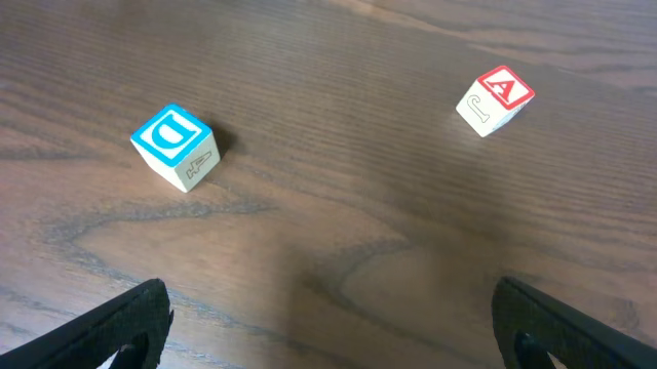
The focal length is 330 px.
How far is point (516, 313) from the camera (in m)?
0.080
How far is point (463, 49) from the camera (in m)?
0.266
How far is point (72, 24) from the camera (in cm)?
22.9
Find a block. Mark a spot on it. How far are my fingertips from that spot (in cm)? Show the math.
Where the fingertips would meet: pixel (324, 305), depth ≈ 9.5 cm
Block: pixel (175, 142), depth ≈ 16.6 cm
Forward = object depth - fingertip depth = 16.6 - 9.5 = 7.1 cm
Right of the fingertips ≈ -7.5 cm
Down from the fingertips ≈ -5.5 cm
Total distance = √(forward² + right² + down²) = √(7.1² + (-7.5)² + (-5.5)²) = 11.7 cm
